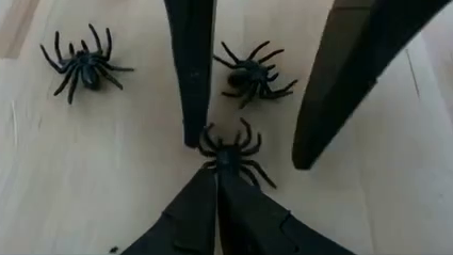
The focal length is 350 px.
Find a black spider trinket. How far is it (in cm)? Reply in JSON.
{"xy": [230, 155], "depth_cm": 11.8}
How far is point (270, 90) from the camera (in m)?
0.14
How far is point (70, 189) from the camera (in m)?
0.11
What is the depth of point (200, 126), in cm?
10.8
